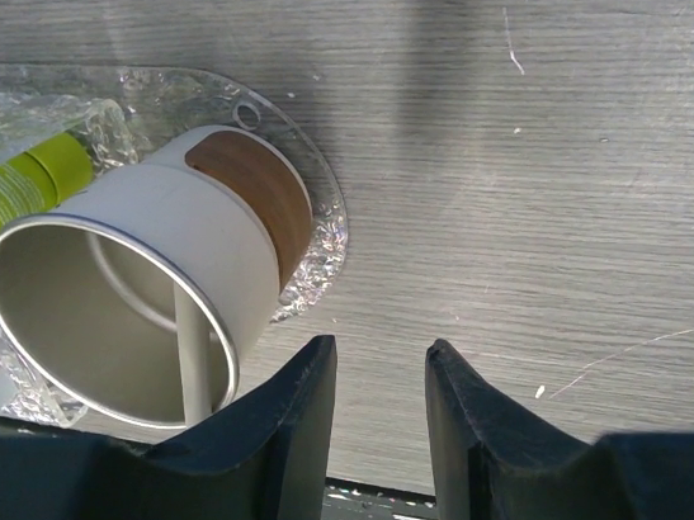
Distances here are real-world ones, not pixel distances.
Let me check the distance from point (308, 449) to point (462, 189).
~0.128 m.
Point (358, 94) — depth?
~0.191 m.
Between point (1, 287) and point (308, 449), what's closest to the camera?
Point (308, 449).
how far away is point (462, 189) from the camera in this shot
~0.199 m.
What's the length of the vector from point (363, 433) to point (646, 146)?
~0.198 m.
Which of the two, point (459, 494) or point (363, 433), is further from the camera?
Point (363, 433).
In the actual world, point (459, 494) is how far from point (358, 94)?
~0.147 m.
